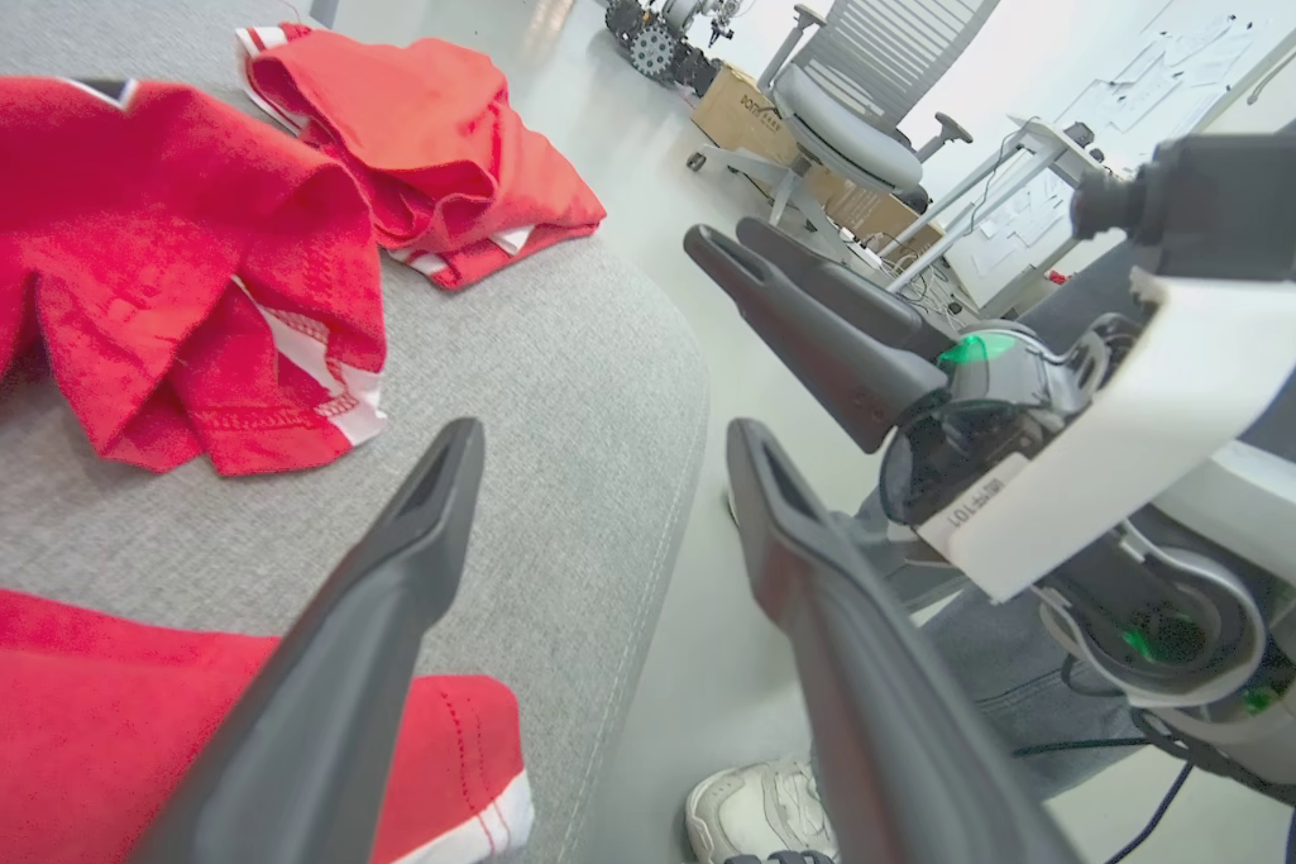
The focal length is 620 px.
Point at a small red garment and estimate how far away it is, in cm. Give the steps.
Pixel: (82, 214)
Edge pixels: (80, 420), (81, 81)
Apparent size = √((81 − 80)² + (420 − 81)²) = 339 px
Real size ≈ 7.0 cm
Depth = focal length × real size ÷ apparent size = 620 × 7.0 ÷ 339 = 12.8 cm
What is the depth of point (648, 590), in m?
0.256
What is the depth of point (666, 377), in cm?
36.2
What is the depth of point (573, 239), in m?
0.399
